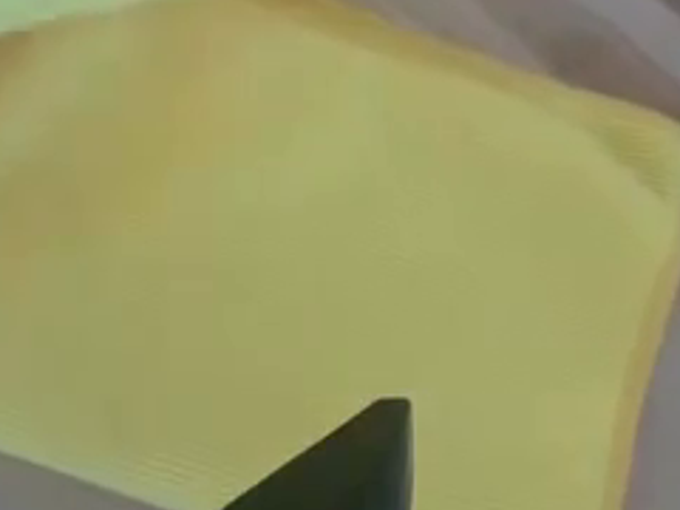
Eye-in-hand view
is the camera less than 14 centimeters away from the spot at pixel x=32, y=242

no

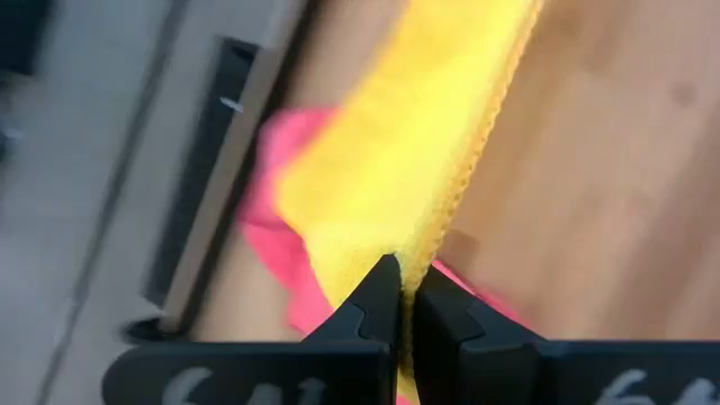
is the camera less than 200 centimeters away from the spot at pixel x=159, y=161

yes

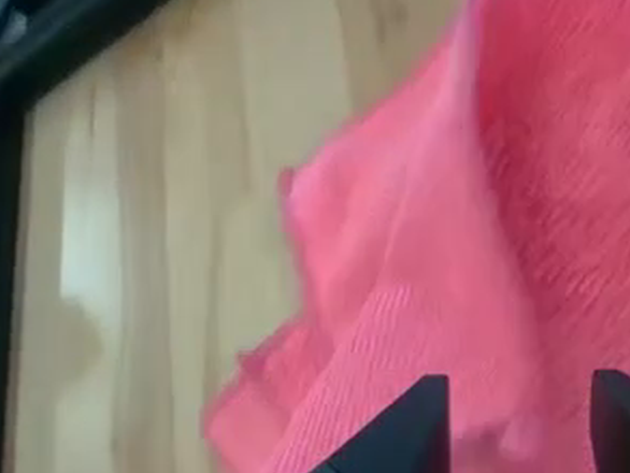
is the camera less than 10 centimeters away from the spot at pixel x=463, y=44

no

